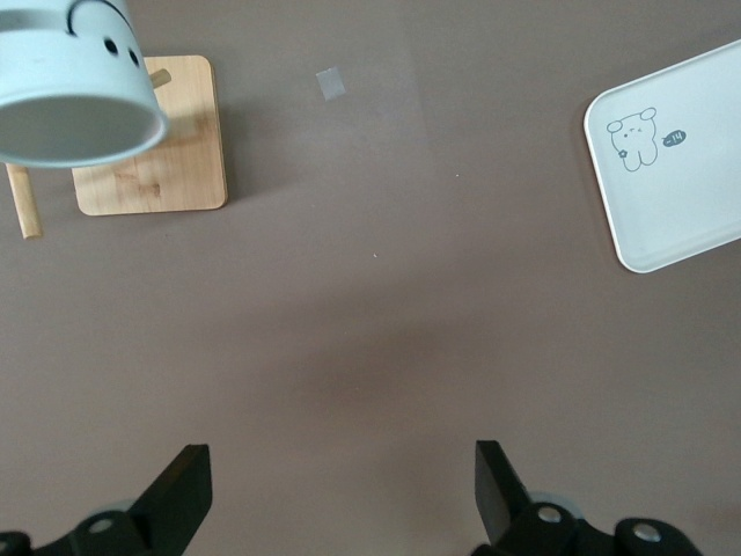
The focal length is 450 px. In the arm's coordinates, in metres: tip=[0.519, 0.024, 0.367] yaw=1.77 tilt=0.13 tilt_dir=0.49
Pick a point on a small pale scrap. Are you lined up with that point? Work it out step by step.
Small pale scrap: at (330, 81)
Spot straight below the gripper: (353, 269)
Gap right in the image: about -0.018 m
Gap up in the image: about 0.209 m
Image right, in the arm's axes = (cos(yaw), sin(yaw)) = (cos(1.77), sin(1.77)) = (-0.198, 0.980)
Image up, in the arm's axes = (-sin(yaw), cos(yaw)) = (-0.980, -0.198)
Move = gap right * image right + gap up * image up = -0.018 * (-0.198, 0.980) + 0.209 * (-0.980, -0.198) = (-0.201, -0.059) m
Target = tip + move = (0.519, 0.024) + (-0.201, -0.059) = (0.318, -0.035) m
Length of the move = sqrt((-0.201)^2 + (-0.059)^2) = 0.209 m
Lined up (within 0.02 m)? 0.209 >= 0.02, so no
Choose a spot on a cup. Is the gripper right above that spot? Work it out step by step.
Cup: at (104, 107)
Spot straight below the gripper: (353, 269)
Gap right in the image: about -0.133 m
Gap up in the image: about 0.142 m
Image right, in the arm's axes = (cos(yaw), sin(yaw)) = (cos(1.77), sin(1.77)) = (-0.198, 0.980)
Image up, in the arm's axes = (-sin(yaw), cos(yaw)) = (-0.980, -0.198)
Move = gap right * image right + gap up * image up = -0.133 * (-0.198, 0.980) + 0.142 * (-0.980, -0.198) = (-0.113, -0.158) m
Target = tip + move = (0.519, 0.024) + (-0.113, -0.158) = (0.406, -0.134) m
Length of the move = sqrt((-0.113)^2 + (-0.158)^2) = 0.194 m
Lined up (within 0.02 m)? 0.194 >= 0.02, so no
